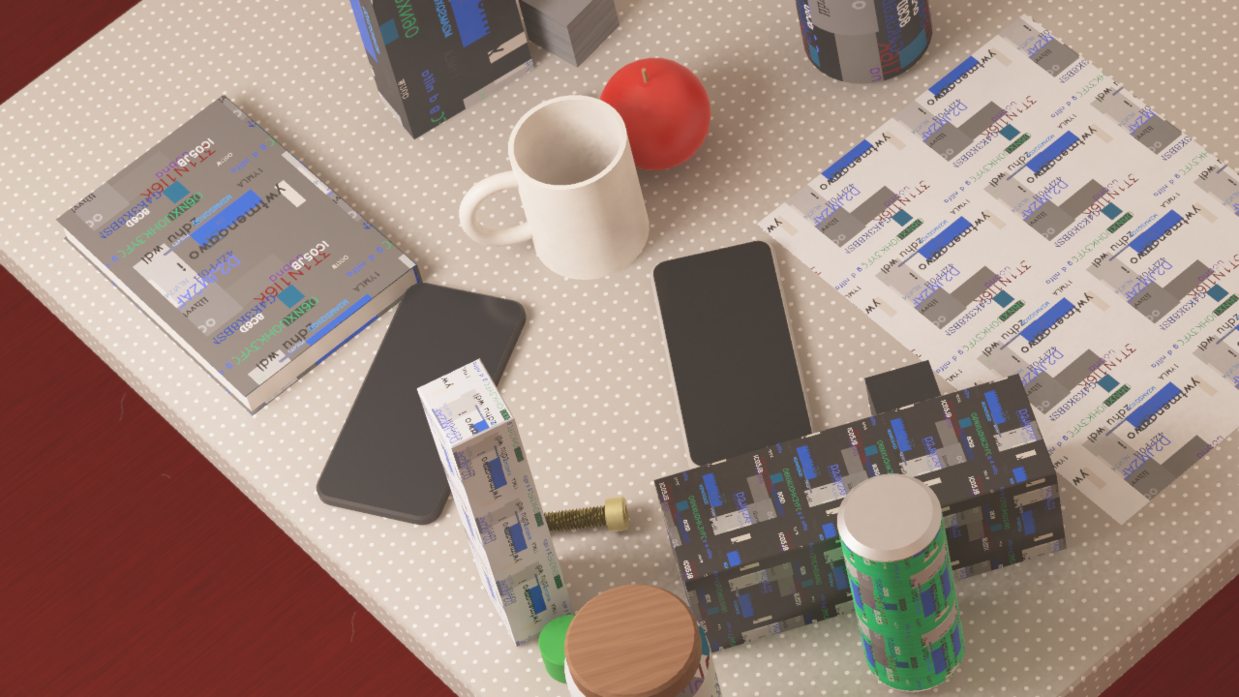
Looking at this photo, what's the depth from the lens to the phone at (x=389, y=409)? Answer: 2.47m
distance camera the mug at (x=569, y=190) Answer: 2.44m
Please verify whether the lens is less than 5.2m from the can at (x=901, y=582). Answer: yes
